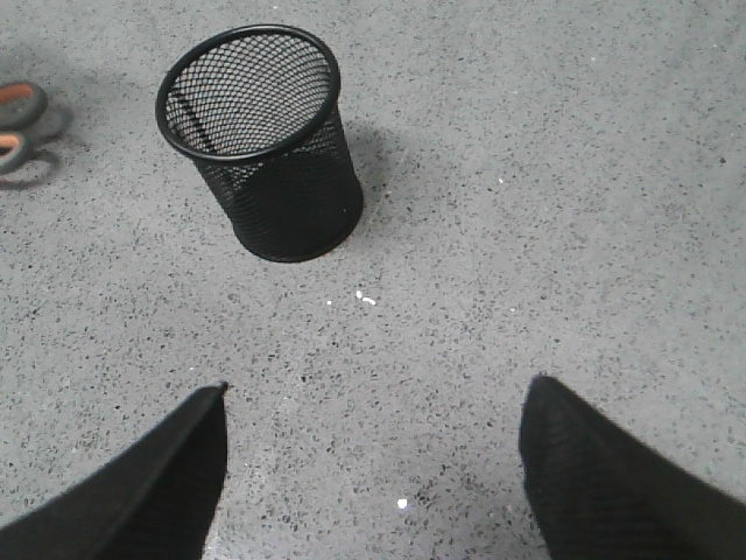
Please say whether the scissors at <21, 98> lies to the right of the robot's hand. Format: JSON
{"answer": false}
